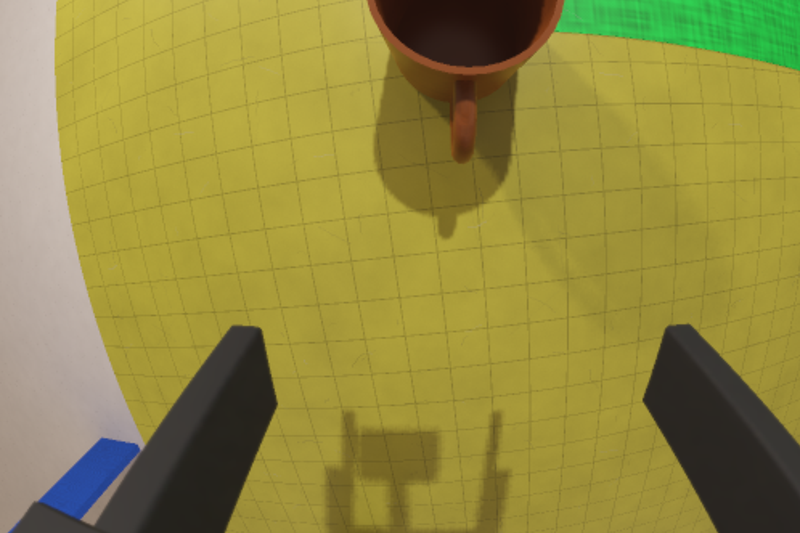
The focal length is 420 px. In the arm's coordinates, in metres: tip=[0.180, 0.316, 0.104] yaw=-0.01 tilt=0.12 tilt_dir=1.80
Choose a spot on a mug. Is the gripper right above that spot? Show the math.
Mug: at (463, 4)
Spot straight below the gripper: (449, 223)
Offset right in the picture ≈ 0.007 m
Offset up in the picture ≈ 0.142 m
Picture right, in the arm's axes = (cos(yaw), sin(yaw)) = (cos(-0.01), sin(-0.01)) = (1.000, -0.010)
Picture up, in the arm's axes = (-sin(yaw), cos(yaw)) = (0.010, 1.000)
Move = offset right × picture right + offset up × picture up = 0.007 × (1.000, -0.010) + 0.142 × (0.010, 1.000) = (0.008, 0.142) m
Goal = tip + move = (0.180, 0.316) + (0.008, 0.142) = (0.188, 0.458) m
Distance to move = √(0.008² + 0.142²) = 0.142 m
Lined up (within 0.02 m)? 0.142 ≥ 0.02, so no
